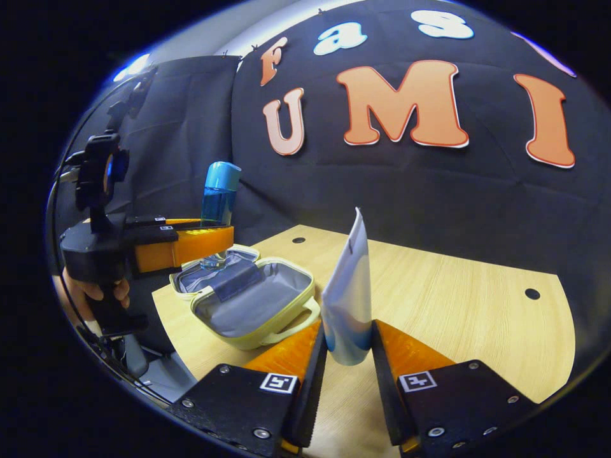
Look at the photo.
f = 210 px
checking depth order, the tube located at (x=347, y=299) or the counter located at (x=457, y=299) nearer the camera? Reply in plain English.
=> Looks like the tube.
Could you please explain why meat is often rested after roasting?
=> Resting helps the meat hold on to more of its juices when it is cut.
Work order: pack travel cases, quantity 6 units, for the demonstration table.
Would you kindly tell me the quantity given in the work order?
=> 6 units.
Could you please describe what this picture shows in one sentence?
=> A fisheye view shows a gripper holding a pale tube-like object over a table, with an open case and a second gripper holding a blue-topped bottle nearby, in front of a dark backdrop with large letters.
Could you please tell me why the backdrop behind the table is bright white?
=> It's actually black or very dark.
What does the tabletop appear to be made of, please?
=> Light wood or wood laminate.
